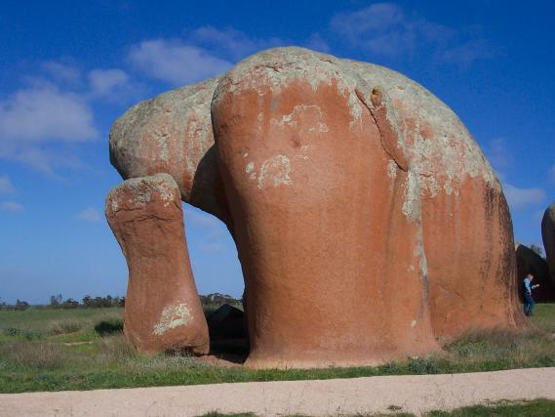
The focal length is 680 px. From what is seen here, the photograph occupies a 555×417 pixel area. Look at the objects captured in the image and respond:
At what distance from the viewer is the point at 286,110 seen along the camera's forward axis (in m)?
8.96

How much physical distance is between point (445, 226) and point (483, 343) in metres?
1.85

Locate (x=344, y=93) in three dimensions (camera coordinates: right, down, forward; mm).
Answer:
(891, -1525, 9049)

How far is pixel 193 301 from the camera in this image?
10.2 m

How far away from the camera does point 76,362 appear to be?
967cm

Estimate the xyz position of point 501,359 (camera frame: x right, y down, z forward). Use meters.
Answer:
(2.93, 1.97, 8.89)

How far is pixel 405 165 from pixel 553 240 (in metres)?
17.0

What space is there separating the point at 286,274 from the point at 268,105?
2.22 m

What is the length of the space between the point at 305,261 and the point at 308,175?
1094 millimetres

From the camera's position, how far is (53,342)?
41.1 ft

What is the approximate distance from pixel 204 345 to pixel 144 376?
2.26 m

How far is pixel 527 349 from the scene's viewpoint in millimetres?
9514

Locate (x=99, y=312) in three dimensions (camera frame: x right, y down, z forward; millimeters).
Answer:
(-6837, 3960, 26335)

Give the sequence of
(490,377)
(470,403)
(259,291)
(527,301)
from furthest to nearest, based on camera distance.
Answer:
(527,301) → (259,291) → (490,377) → (470,403)

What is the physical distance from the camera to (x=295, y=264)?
8.70m

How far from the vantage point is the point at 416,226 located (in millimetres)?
9501

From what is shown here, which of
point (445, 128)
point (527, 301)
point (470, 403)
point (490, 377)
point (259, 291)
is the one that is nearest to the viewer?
point (470, 403)

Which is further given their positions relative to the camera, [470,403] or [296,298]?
[296,298]

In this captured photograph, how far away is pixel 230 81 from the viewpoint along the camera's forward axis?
9262 millimetres

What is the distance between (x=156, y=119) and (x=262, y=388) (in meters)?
5.88

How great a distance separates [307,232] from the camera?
868 centimetres

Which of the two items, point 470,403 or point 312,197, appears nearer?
point 470,403

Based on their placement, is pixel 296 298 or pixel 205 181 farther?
pixel 205 181
